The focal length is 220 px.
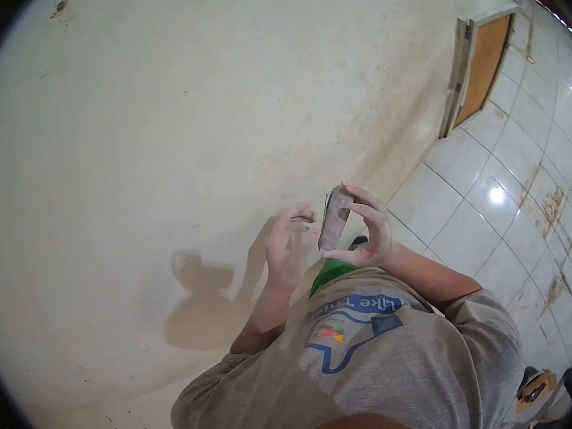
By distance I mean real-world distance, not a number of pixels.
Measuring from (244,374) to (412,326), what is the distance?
0.770 feet

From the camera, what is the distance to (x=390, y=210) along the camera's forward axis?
121.1 centimetres

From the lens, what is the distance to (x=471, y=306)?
0.726 ft

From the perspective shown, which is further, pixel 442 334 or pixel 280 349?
pixel 280 349

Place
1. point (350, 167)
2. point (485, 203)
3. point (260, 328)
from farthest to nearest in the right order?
point (485, 203)
point (350, 167)
point (260, 328)

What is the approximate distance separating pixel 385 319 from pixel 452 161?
1.179 metres

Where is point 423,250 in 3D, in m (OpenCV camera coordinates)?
(0.795, 0.212, 1.086)

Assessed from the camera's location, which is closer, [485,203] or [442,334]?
[442,334]

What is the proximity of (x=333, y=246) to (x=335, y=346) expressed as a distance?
0.498 ft

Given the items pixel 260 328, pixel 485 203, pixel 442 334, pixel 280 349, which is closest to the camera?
pixel 442 334

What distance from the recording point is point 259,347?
35.5cm

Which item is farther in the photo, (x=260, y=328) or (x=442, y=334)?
(x=260, y=328)

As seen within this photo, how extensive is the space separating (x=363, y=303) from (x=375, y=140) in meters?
0.382

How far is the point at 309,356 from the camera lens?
239 mm

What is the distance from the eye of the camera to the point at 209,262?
381 millimetres

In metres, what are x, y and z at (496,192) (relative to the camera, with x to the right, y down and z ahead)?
(1.254, -0.125, 0.850)

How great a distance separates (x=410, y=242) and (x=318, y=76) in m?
1.186

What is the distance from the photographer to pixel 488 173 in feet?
2.842

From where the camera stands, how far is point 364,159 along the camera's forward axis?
1.729ft

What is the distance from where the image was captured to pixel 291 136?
29.8cm

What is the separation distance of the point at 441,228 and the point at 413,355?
1.157 meters

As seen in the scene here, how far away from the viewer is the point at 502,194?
0.836 m

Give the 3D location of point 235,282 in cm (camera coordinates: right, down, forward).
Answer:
(-12.7, 16.8, 52.1)
